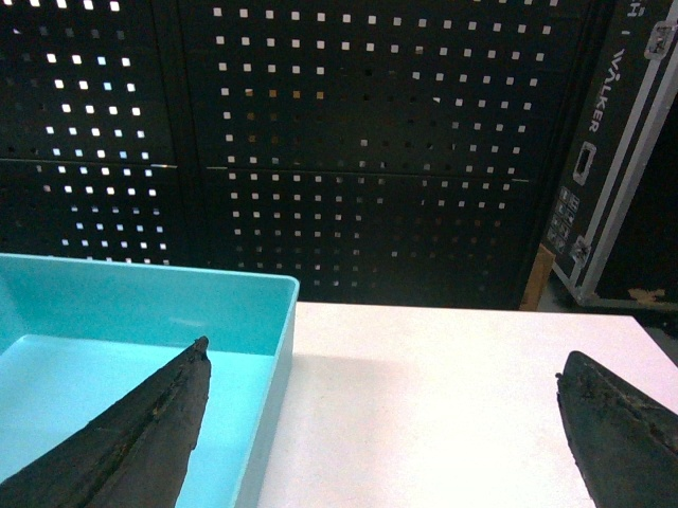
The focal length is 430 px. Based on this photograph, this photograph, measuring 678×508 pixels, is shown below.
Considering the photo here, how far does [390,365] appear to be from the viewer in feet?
1.505

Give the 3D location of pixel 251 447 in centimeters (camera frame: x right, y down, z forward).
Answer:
(-5.8, 11.2, 25.8)

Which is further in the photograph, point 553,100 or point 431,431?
point 553,100

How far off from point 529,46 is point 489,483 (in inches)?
24.06

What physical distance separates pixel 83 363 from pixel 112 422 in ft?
1.448

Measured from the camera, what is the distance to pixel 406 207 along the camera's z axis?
78.4 cm

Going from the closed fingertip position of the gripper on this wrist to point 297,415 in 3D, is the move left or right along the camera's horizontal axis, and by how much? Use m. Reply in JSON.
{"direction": "left", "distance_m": 0.056}

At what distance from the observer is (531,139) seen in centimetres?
72.1

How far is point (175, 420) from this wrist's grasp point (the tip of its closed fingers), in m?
0.047

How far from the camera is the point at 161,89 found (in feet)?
2.194

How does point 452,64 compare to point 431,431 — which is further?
point 452,64

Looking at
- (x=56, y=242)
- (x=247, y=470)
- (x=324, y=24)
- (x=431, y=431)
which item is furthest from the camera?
(x=56, y=242)

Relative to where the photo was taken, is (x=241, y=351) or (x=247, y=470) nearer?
(x=247, y=470)

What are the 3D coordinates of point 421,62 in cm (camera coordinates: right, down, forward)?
(11.4, -30.9, 65.3)

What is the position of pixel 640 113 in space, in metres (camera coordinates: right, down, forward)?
(0.938, -0.480, 1.357)

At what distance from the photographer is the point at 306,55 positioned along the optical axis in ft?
2.114

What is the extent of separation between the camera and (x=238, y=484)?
0.236m

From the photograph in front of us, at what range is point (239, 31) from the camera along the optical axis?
627 millimetres

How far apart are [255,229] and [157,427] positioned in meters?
0.742

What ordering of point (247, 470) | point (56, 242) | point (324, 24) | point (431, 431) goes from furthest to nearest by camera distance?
point (56, 242)
point (324, 24)
point (431, 431)
point (247, 470)

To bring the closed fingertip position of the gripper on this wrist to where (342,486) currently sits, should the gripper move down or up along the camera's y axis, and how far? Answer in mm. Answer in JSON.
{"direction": "down", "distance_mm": 160}

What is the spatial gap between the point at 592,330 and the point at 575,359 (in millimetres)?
521

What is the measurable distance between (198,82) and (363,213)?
0.348 metres

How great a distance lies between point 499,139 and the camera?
28.37 inches

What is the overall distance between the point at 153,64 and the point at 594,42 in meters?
0.667

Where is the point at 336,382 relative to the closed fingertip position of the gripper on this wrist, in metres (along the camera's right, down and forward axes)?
(-0.020, 0.099, 0.334)

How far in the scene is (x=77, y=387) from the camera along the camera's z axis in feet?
1.360
